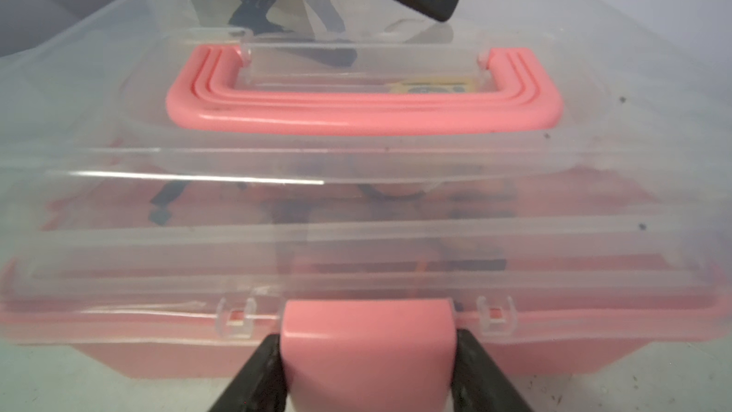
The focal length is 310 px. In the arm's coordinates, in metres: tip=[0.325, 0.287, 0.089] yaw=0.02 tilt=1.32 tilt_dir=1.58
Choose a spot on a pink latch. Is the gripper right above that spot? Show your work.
Pink latch: at (366, 354)
Where the gripper would land: (368, 352)
Error right in the image ≈ -0.001 m
Error up in the image ≈ -0.007 m
Image right, in the arm's axes = (cos(yaw), sin(yaw)) = (cos(0.02), sin(0.02)) = (1.000, 0.020)
Image up, in the arm's axes = (-sin(yaw), cos(yaw)) = (-0.020, 1.000)
Move = error right * image right + error up * image up = -0.001 * (1.000, 0.020) + (-0.007) * (-0.020, 1.000) = (-0.001, -0.007) m
New position = tip + move = (0.325, 0.287) + (-0.001, -0.007) = (0.324, 0.280) m
Distance to move = sqrt((-0.001)^2 + (-0.007)^2) = 0.007 m
Lined up (within 0.02 m)? 0.007 < 0.02, so yes
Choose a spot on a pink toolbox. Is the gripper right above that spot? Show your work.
Pink toolbox: at (294, 137)
Where the gripper would land: (368, 352)
Error right in the image ≈ -0.024 m
Error up in the image ≈ 0.038 m
Image right, in the arm's axes = (cos(yaw), sin(yaw)) = (cos(0.02), sin(0.02)) = (1.000, 0.020)
Image up, in the arm's axes = (-sin(yaw), cos(yaw)) = (-0.020, 1.000)
Move = error right * image right + error up * image up = -0.024 * (1.000, 0.020) + 0.038 * (-0.020, 1.000) = (-0.025, 0.038) m
New position = tip + move = (0.325, 0.287) + (-0.025, 0.038) = (0.300, 0.325) m
Distance to move = sqrt((-0.025)^2 + 0.038^2) = 0.045 m
Lined up (within 0.02 m)? 0.045 >= 0.02, so no
